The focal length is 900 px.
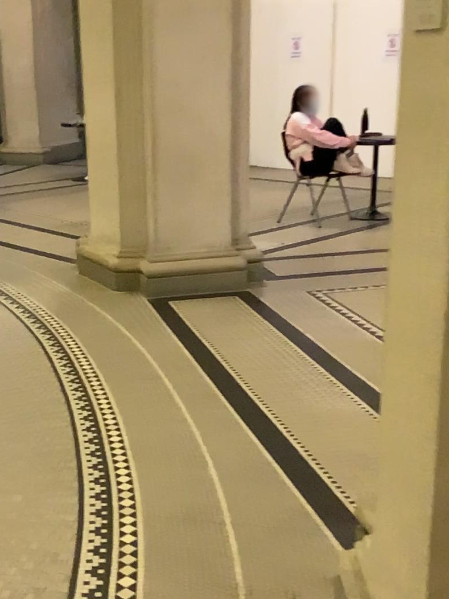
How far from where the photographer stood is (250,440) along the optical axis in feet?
12.0

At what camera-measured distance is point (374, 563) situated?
2.26m

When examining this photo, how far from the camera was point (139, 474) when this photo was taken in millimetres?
3362

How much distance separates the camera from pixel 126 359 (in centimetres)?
460

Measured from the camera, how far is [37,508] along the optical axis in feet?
10.2

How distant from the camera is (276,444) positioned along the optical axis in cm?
362

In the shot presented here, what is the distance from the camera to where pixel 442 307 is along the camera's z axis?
5.65 feet
